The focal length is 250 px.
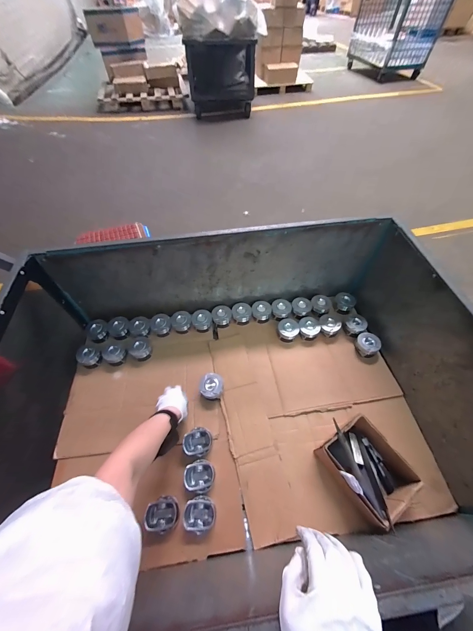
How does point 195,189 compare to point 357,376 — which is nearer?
point 357,376

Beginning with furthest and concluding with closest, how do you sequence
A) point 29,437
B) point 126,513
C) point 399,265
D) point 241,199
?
1. point 241,199
2. point 29,437
3. point 399,265
4. point 126,513

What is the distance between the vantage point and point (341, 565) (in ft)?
1.047

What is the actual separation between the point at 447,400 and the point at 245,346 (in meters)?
0.566

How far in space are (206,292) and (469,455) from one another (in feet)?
2.728

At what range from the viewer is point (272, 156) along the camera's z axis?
2.166 metres

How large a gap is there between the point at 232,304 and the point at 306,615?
0.791 metres

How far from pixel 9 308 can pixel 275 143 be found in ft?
7.863

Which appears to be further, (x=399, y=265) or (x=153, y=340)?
(x=153, y=340)

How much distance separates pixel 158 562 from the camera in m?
0.558

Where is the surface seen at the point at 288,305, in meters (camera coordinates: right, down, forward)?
(0.195, -0.037, 0.951)

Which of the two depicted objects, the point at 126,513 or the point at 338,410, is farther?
the point at 338,410

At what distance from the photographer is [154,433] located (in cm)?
48.4

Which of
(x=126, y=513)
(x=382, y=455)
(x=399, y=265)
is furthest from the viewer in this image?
(x=399, y=265)

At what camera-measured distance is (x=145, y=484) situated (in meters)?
0.638

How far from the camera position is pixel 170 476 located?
668mm

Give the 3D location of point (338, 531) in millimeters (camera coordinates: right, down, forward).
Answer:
(241, 513, 596)

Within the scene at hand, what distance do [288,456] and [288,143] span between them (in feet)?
8.091

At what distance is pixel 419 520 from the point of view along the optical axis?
61.0 centimetres

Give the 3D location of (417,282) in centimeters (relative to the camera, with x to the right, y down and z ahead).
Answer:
(50.1, -9.3, 69.5)

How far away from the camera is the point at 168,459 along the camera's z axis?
680 millimetres

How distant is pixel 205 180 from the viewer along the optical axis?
80.34 inches

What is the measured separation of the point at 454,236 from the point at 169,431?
2.291m
